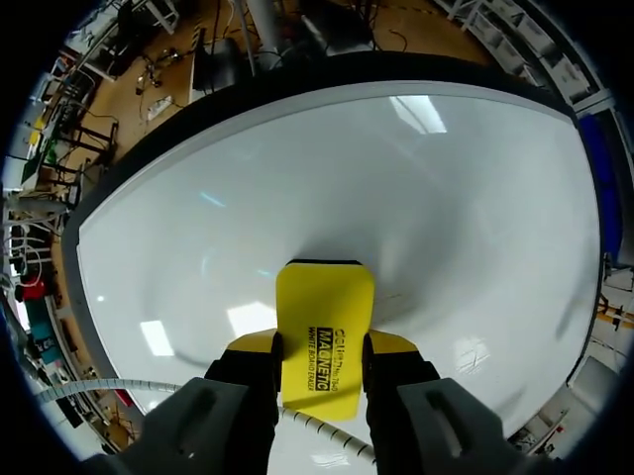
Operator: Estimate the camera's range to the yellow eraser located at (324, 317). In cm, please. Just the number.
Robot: 9.4
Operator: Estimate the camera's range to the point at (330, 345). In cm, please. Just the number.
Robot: 9.3
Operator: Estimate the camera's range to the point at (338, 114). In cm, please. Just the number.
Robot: 12.3
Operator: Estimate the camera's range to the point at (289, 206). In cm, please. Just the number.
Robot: 12.6
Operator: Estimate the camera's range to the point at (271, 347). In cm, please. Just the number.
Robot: 7.9
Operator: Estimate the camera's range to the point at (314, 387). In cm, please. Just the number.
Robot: 9.3
